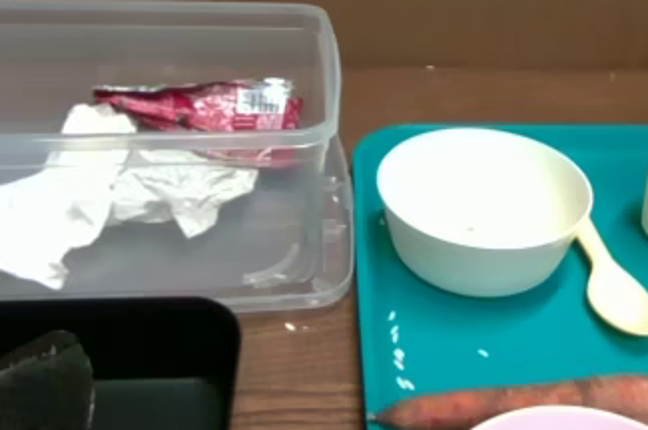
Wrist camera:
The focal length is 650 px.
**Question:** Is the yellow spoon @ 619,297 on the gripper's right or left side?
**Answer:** Right, no doubt.

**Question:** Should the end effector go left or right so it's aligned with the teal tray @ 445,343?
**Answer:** From what I can see, right.

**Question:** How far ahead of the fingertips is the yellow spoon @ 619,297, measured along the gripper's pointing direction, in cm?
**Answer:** Estimated 19.8 centimetres.

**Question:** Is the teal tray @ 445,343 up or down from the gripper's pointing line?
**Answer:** It's down in the gripper's frame.

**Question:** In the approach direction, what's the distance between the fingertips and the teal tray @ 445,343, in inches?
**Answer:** 6.8 inches or so.

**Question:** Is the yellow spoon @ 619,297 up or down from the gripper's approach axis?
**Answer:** You'd move down.

